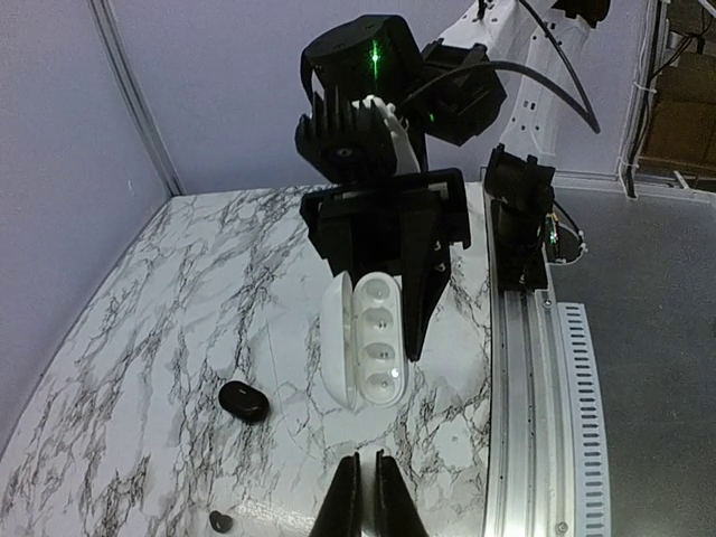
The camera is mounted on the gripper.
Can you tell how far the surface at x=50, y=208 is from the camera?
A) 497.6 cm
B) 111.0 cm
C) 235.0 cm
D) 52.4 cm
D
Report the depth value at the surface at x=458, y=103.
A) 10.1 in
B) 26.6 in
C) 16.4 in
A
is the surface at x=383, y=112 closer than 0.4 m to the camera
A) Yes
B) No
A
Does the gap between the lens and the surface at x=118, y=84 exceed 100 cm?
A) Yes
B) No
B
